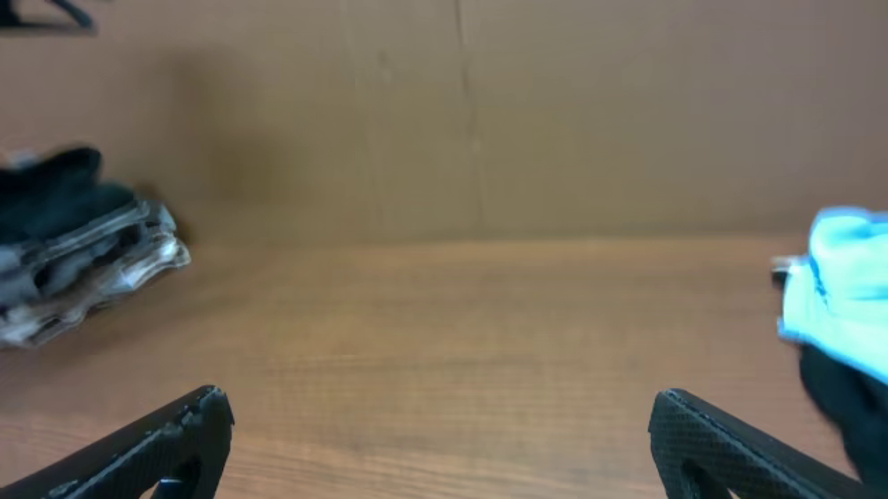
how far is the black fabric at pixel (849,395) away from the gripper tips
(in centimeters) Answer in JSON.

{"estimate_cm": 35.7}

